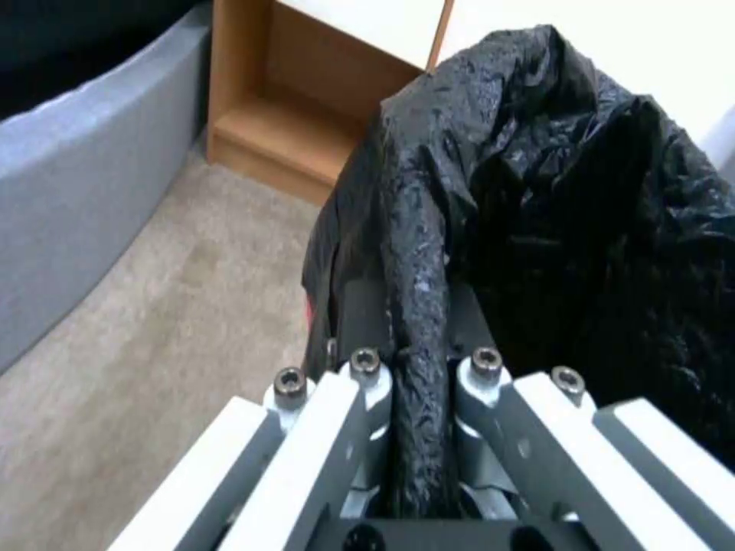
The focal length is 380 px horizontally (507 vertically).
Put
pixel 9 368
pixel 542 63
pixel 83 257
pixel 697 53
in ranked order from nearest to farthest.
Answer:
1. pixel 542 63
2. pixel 9 368
3. pixel 83 257
4. pixel 697 53

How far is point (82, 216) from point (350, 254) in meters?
0.464

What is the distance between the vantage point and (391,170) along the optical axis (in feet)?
0.393

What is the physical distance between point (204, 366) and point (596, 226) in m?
0.459

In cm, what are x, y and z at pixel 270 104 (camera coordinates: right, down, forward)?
(-23.2, -30.0, 88.7)

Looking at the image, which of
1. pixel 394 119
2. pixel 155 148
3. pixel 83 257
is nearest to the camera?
pixel 394 119

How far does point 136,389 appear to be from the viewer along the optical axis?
1.441ft

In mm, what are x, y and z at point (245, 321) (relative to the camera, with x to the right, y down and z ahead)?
(-182, 53, 553)

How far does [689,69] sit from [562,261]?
1.032 meters

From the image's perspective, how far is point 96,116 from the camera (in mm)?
445

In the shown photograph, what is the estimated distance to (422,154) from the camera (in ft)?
0.394

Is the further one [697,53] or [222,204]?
[697,53]

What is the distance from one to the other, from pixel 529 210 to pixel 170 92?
0.615 m

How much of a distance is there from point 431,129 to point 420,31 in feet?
1.896

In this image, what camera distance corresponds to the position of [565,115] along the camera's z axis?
0.169 metres

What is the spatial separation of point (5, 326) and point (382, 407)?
1.599 feet

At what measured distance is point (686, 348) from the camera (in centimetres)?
16.5

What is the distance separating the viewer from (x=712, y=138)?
95.6cm

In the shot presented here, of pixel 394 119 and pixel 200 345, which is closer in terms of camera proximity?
pixel 394 119

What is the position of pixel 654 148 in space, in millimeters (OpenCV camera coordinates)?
(133, -43, 173)

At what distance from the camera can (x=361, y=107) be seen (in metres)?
0.995

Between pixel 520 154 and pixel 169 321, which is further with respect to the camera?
pixel 169 321

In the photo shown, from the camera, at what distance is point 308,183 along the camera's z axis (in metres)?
0.784
